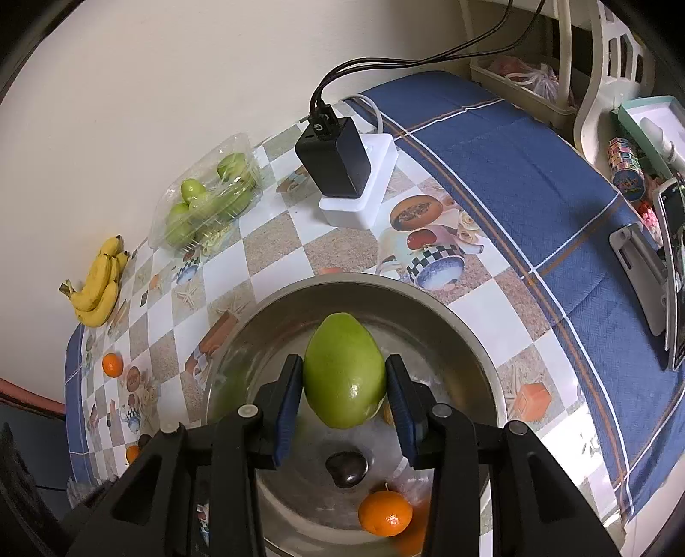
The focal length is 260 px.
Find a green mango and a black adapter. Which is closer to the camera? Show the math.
Green mango: at (343, 372), depth ≈ 10.4 cm
Black adapter: at (332, 151), depth ≈ 17.3 cm
Comparison: 10.4 < 17.3
Closer to the camera: green mango
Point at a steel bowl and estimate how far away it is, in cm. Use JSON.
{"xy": [308, 515], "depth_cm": 16.1}
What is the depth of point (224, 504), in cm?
4.0
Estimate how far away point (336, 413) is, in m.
0.102
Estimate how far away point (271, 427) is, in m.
0.073
